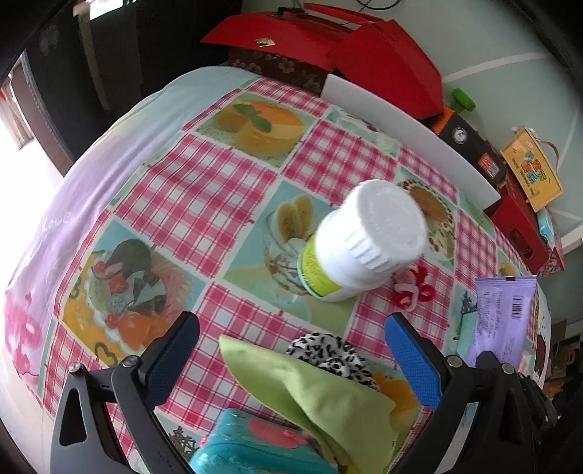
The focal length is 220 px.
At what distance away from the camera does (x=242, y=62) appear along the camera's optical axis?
418mm

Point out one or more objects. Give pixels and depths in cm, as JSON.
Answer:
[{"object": "green cloth", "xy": [321, 397], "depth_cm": 12.4}]

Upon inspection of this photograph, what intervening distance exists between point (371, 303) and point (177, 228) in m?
0.191

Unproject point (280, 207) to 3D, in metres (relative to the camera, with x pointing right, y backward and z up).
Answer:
(-0.009, -0.211, 0.041)

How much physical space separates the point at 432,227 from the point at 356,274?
0.199 metres

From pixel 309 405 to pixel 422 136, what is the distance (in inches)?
16.30

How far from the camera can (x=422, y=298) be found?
0.691ft

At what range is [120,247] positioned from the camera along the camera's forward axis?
0.159m

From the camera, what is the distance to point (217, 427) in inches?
4.02

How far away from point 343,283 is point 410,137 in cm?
33.6

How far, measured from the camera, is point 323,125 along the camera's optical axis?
0.266m

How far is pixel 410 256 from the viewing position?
10.1cm

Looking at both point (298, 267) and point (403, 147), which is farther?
point (403, 147)

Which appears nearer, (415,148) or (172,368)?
(172,368)

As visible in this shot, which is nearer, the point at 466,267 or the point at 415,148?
the point at 466,267

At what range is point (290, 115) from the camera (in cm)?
26.0

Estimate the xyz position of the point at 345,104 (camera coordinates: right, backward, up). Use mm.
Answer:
(98, -326, 260)

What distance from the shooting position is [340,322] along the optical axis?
0.186 meters
